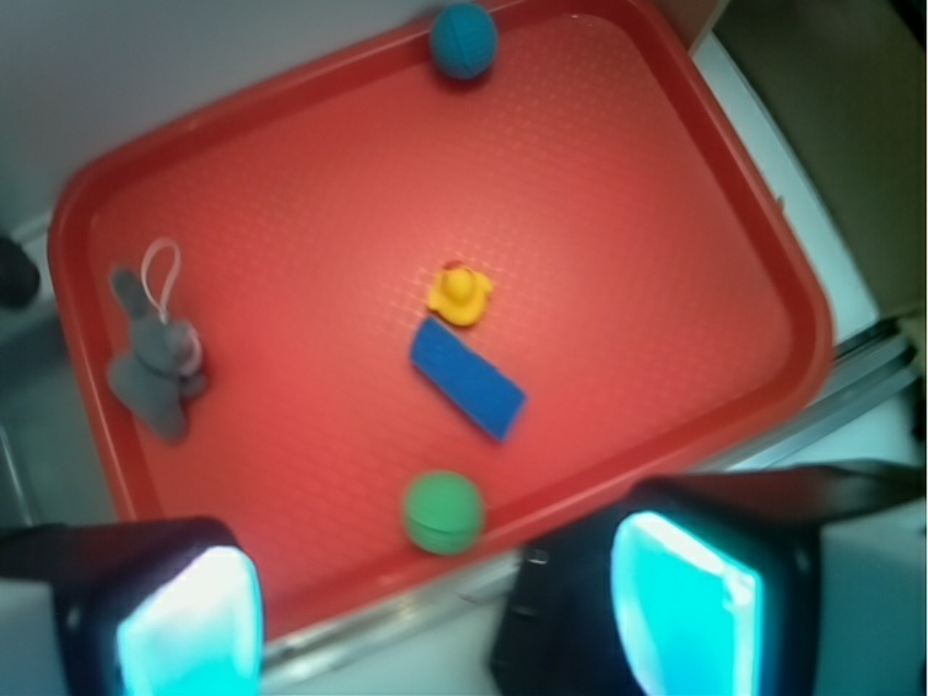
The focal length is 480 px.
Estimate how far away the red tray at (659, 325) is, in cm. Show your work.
Real span: about 41.0 cm
Edges: (95, 440), (749, 160)
Span in pixels = sqrt((749 - 95)^2 + (440 - 160)^2) = 711 px
Depth = focal length * real span / span in pixels = 480 * 41.0 / 711 = 27.7 cm
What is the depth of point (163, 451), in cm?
27.0
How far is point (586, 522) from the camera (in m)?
0.24
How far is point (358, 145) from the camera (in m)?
0.29
